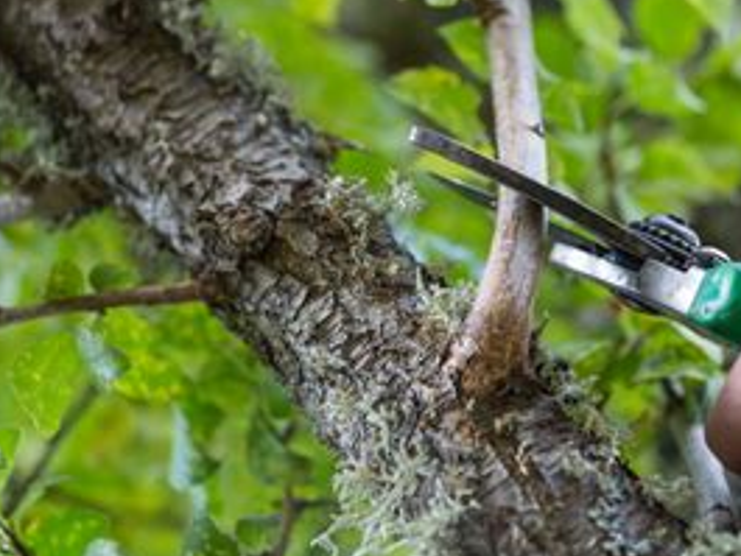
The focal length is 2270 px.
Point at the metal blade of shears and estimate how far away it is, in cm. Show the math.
Location: (541, 194)
Edge pixels: (412, 129), (664, 258)
Apparent size = √((664 - 412)² + (258 - 129)²) = 283 px
Real size ≈ 6.5 cm
Distance from the camera = focal length × real size / apparent size = 2270 × 6.5 / 283 = 52.1 cm
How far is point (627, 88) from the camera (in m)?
0.700
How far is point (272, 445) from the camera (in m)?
0.597
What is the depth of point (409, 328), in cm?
51.6
